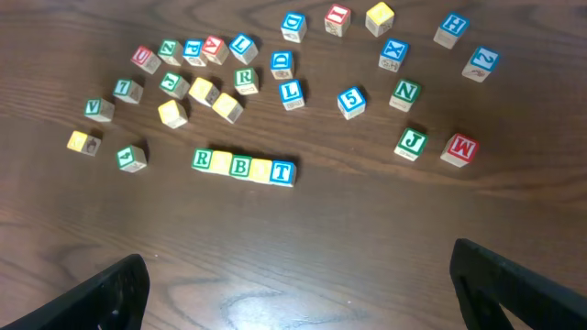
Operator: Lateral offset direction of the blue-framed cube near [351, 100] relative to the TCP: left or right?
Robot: right
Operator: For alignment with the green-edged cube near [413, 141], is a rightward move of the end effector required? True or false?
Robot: true
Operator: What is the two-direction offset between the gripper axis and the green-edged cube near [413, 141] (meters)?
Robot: 0.158m to the right, 0.064m down
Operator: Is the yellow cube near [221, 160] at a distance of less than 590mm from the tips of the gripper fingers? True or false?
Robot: true
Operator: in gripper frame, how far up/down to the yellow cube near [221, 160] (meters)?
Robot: 0.104m down
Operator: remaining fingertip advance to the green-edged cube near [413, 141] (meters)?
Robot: 0.293m
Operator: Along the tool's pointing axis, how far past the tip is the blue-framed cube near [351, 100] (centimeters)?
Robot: 34.2cm
